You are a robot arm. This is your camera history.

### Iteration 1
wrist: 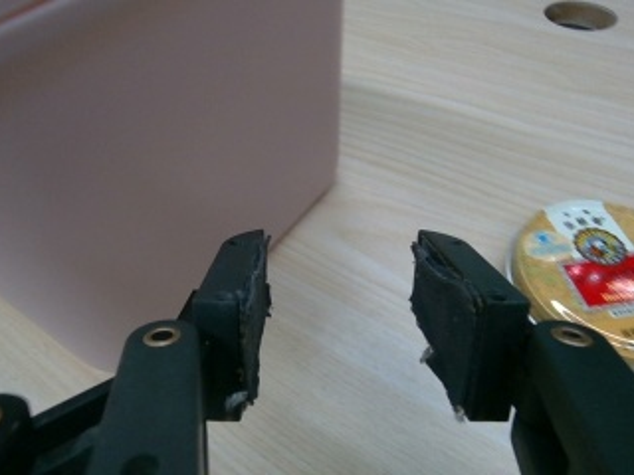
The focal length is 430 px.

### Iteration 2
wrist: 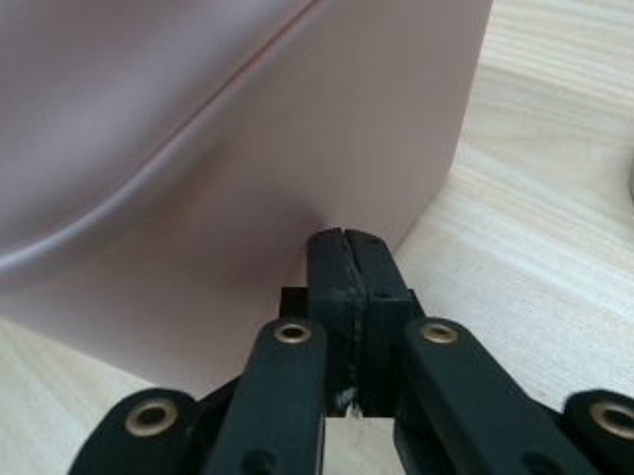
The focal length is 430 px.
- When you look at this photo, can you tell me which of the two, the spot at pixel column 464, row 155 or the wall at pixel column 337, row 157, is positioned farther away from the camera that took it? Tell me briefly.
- The spot at pixel column 464, row 155 is the more distant one.
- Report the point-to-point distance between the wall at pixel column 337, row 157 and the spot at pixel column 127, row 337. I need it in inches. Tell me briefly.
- About 2.1 inches, straight-line.
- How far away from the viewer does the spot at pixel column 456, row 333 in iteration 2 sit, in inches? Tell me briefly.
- Roughly 2.8 inches from the viewpoint.
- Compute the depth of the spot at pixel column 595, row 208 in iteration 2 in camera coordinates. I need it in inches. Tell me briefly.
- It's roughly 7.1 inches from the lens.
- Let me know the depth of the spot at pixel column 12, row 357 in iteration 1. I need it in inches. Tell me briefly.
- Estimated at 6.5 inches.
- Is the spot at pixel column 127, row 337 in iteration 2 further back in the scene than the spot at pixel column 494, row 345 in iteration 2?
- no
